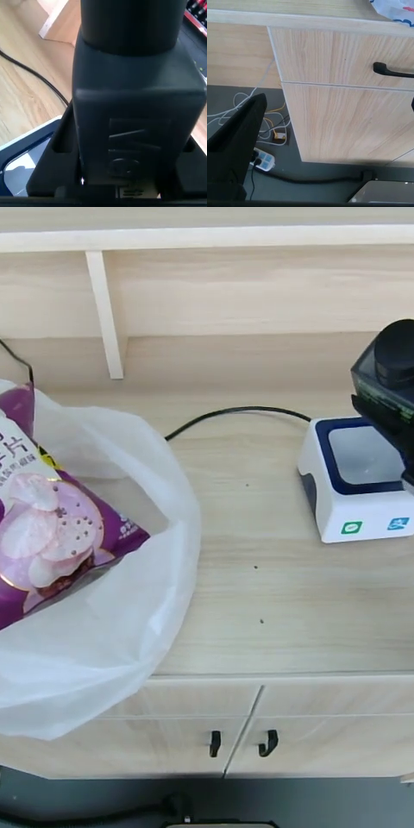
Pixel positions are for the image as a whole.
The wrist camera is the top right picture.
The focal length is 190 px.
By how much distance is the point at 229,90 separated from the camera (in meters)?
1.090

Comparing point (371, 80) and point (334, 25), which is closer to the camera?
point (334, 25)

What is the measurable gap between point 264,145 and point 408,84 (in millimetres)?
794

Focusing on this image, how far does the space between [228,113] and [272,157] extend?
344 millimetres

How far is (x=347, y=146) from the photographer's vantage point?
0.644m

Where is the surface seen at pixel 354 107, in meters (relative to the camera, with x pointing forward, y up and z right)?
(0.401, -0.008, 0.094)

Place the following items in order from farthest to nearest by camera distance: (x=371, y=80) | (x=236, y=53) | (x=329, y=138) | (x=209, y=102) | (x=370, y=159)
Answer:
1. (x=209, y=102)
2. (x=236, y=53)
3. (x=370, y=159)
4. (x=329, y=138)
5. (x=371, y=80)

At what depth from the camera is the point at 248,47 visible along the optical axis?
2.752 ft

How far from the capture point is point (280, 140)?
96.6 centimetres

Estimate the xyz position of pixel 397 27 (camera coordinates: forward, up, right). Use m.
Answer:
(0.217, 0.089, 0.103)

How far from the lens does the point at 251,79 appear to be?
1.036 m

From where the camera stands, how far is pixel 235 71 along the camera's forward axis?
989 millimetres

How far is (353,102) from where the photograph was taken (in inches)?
15.11

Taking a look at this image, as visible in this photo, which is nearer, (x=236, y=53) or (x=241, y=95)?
(x=236, y=53)

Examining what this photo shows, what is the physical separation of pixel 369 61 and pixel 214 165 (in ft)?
0.825

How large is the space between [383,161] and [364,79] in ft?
2.000

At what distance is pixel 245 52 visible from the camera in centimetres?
86.9
